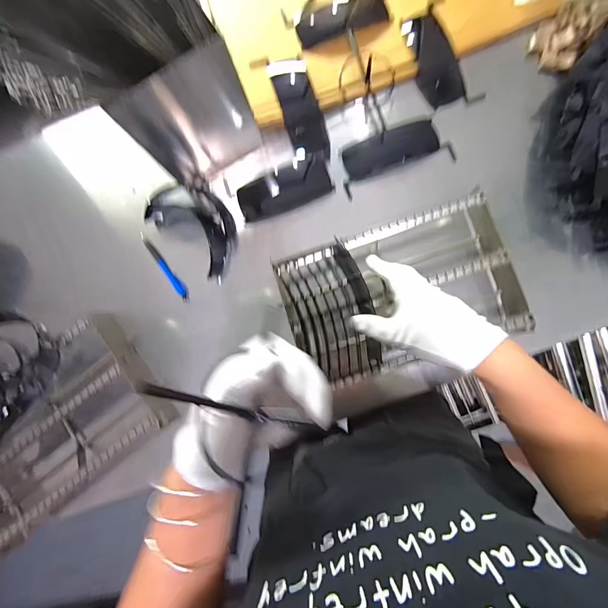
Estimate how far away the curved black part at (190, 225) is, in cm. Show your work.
Opposite edges: (151, 196), (229, 264)
Actual span ~ 15.8 cm
Apparent span = sqrt((229 - 151)**2 + (264 - 196)**2) = 103 px
Focal length ~ 340 px
Depth = focal length * actual span / apparent span = 340 * 15.8 / 103 = 52.2 cm
